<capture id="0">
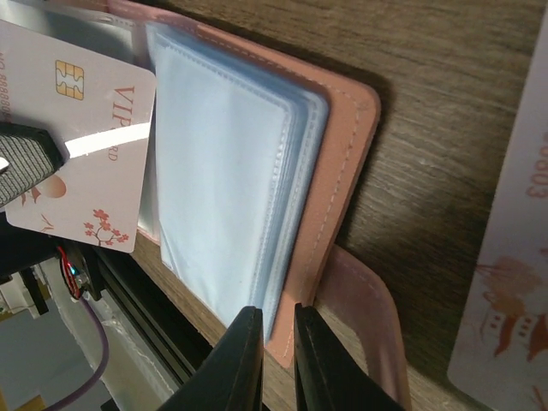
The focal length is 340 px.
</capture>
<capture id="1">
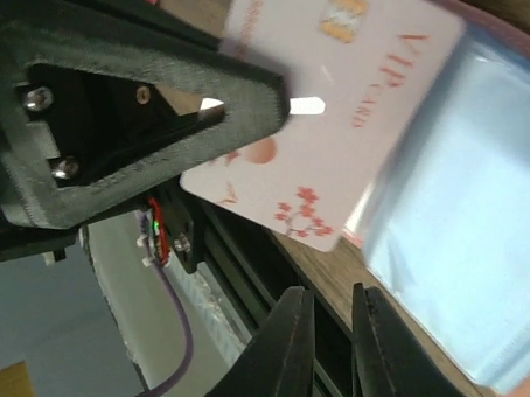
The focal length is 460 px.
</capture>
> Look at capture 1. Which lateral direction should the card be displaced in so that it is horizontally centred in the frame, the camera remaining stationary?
left
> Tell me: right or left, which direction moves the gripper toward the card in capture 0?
left
